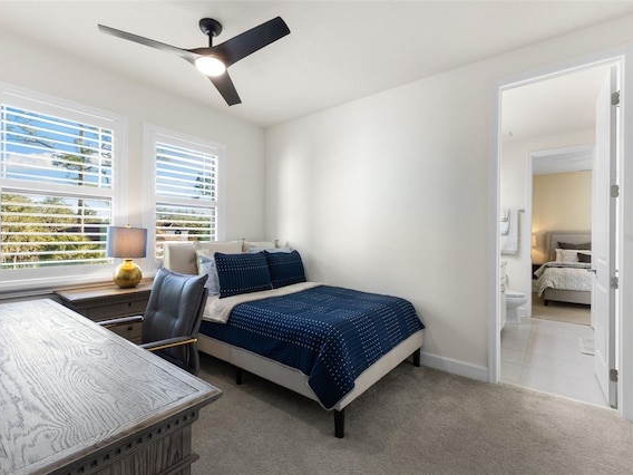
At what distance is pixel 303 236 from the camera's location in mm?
3979

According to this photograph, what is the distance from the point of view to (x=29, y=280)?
2.42 m

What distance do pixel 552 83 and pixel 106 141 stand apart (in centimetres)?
430

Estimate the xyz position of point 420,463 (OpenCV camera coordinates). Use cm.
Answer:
(56, 121, 170)

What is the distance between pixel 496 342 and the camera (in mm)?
2624

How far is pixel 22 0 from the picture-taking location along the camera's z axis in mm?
2013

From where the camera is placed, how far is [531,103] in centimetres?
355

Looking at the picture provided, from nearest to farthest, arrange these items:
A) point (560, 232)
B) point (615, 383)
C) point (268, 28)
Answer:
point (268, 28)
point (615, 383)
point (560, 232)

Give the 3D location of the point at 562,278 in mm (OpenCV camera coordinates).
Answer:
(3991, 663, 5228)

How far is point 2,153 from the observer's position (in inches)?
91.0

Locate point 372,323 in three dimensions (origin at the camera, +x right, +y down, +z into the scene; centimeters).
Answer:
(41, 64, 234)

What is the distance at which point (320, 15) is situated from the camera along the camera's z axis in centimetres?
215

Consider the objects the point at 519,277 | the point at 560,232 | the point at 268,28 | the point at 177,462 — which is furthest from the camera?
the point at 560,232

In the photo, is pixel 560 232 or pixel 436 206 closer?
pixel 436 206

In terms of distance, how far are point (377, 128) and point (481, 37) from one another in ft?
3.81

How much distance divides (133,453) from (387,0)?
255 centimetres

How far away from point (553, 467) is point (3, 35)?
181 inches

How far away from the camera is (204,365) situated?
2.89 meters

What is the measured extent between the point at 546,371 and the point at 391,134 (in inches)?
103

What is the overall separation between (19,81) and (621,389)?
16.1ft

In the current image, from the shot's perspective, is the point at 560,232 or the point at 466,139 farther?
the point at 560,232

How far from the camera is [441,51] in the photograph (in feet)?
8.47

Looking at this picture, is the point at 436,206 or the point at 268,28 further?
the point at 436,206
